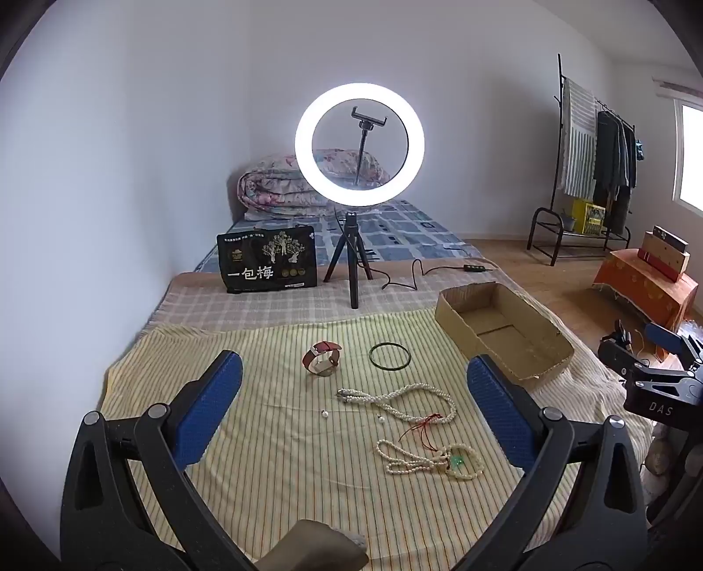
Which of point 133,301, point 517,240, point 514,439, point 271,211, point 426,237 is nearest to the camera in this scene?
point 514,439

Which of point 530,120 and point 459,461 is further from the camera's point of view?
point 530,120

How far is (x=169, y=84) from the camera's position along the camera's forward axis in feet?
1.533

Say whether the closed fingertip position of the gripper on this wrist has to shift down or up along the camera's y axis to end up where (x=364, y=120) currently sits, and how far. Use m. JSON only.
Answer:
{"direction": "up", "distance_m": 0.333}

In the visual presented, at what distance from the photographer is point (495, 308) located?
548 millimetres

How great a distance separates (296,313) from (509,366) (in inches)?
16.76

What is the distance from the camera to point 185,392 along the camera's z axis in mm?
71

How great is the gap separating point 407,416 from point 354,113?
52.0 cm

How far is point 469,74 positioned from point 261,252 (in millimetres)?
1902

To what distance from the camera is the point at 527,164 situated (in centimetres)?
174.4

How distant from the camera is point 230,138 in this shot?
1.090 metres

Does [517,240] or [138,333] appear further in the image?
[517,240]

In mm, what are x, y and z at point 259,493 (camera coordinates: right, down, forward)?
(-106, 247, 223)

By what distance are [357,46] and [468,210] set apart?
143.7 centimetres

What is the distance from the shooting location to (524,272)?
1.490 metres

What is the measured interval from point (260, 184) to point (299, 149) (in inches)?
30.73

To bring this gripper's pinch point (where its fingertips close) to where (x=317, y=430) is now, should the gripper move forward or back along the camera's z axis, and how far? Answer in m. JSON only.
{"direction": "forward", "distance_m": 0.181}

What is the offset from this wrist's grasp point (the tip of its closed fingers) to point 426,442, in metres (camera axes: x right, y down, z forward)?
(0.096, 0.180, 0.164)

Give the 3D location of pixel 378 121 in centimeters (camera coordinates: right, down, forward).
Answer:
(4.9, -29.3, 44.8)

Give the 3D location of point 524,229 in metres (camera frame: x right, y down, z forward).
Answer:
(1.521, -0.422, 2.022)

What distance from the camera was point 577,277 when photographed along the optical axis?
143.6cm

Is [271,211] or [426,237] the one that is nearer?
[426,237]

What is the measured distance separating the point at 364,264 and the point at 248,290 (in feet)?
0.951

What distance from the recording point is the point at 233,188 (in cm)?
122.8

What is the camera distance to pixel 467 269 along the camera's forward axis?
748 millimetres

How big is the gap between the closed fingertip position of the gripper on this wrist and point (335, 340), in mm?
358

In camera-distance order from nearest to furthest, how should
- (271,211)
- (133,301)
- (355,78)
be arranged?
(133,301)
(271,211)
(355,78)
